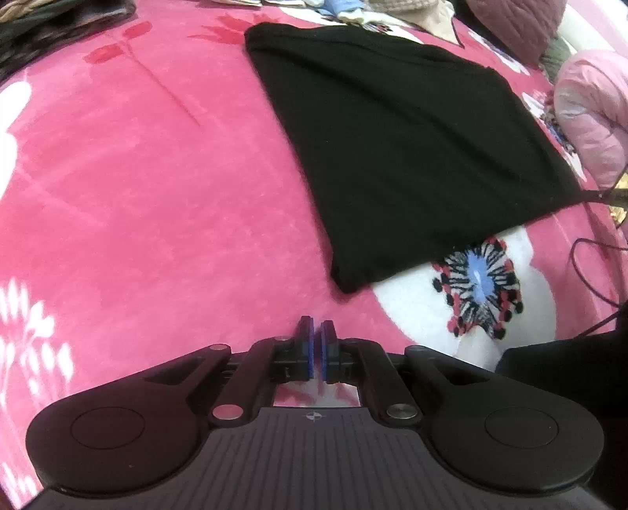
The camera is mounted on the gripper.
<question>Where along the depth axis is the pink flowered blanket at 137,195, counting from the camera? Give it in centimetres.</question>
<answer>15.0 cm</answer>
<question>Give me the depth of the black garment at 412,137. Give it in centimetres.</question>
<answer>22.2 cm</answer>
<question>Less than 20 cm from the camera: is that where pixel 366,19 is? Reply YES or NO.</question>
<answer>NO</answer>
<question>Which is at a greater distance from the camera, pixel 334,267 or pixel 160,402?</question>
<answer>pixel 334,267</answer>
